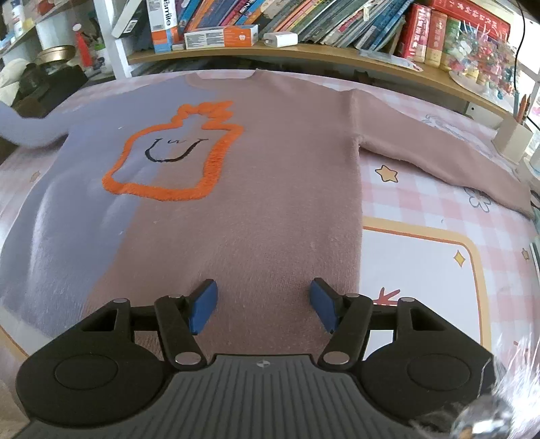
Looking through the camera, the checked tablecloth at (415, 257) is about 17.5 cm away.
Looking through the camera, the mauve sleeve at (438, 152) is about 24.7 cm away.
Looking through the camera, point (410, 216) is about 19.9 cm away.
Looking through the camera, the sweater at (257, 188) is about 21.1 cm away.
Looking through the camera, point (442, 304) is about 15.0 cm away.
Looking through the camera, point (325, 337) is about 13.7 cm away.
